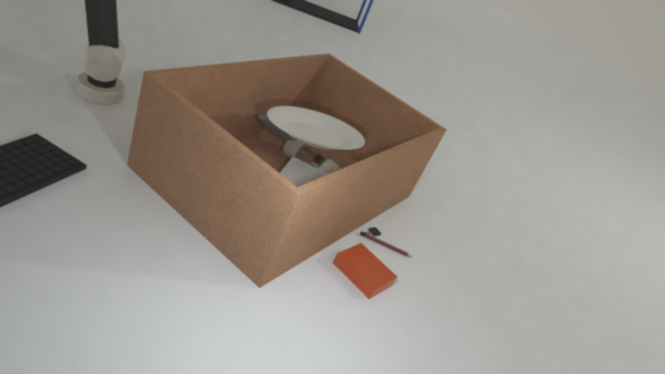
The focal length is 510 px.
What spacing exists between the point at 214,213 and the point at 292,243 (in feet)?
0.512

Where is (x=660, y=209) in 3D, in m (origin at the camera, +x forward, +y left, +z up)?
(2.050, -1.323, -0.091)

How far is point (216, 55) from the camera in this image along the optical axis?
1678 mm

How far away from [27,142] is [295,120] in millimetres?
545

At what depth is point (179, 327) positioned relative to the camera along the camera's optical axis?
2.600ft

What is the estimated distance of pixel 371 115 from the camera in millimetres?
1372

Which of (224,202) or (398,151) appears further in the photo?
(398,151)

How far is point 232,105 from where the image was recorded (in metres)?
1.192

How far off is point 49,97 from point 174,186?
0.425 meters

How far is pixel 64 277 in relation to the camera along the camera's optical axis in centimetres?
79.1

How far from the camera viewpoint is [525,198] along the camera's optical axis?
1658 millimetres

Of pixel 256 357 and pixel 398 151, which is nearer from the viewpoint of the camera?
pixel 256 357

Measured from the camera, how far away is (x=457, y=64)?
273.0 centimetres

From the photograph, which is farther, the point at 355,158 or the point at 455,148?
the point at 455,148

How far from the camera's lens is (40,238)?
832 millimetres

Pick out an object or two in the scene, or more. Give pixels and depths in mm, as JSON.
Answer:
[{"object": "plate", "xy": [315, 128], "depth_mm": 1181}, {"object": "pen", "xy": [385, 244], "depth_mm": 1156}, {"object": "box", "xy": [364, 270], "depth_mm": 1022}]

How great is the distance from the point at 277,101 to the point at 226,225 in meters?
0.505

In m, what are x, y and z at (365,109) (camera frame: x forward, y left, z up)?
(1.378, -0.090, 0.210)
